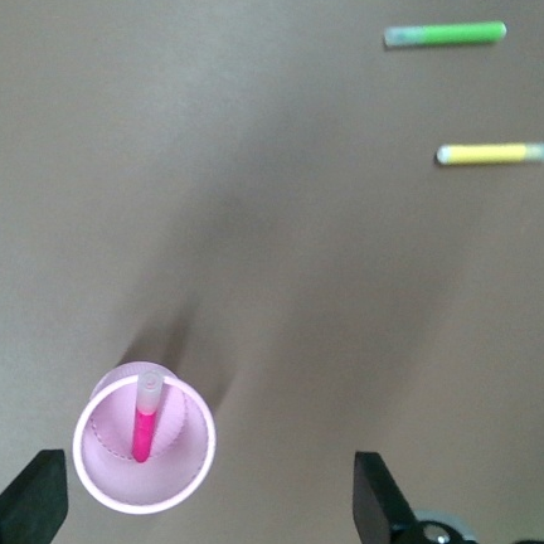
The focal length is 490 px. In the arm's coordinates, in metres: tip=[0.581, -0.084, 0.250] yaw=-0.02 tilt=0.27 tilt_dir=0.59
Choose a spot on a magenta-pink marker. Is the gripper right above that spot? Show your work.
Magenta-pink marker: at (144, 425)
Spot straight below the gripper: (165, 388)
Error right in the picture ≈ -0.019 m
Error up in the picture ≈ -0.016 m
Picture right, in the arm's axes = (cos(yaw), sin(yaw)) = (cos(-0.02), sin(-0.02)) = (1.000, -0.020)
Picture up, in the arm's axes = (-sin(yaw), cos(yaw)) = (0.020, 1.000)
Move = error right × picture right + error up × picture up = -0.019 × (1.000, -0.020) + (-0.016) × (0.020, 1.000) = (-0.019, -0.016) m
New position = tip + move = (0.581, -0.084) + (-0.019, -0.016) = (0.562, -0.100) m
Length of the move = √((-0.019)² + (-0.016)²) = 0.025 m
Lined up (within 0.02 m)? 0.025 ≥ 0.02, so no
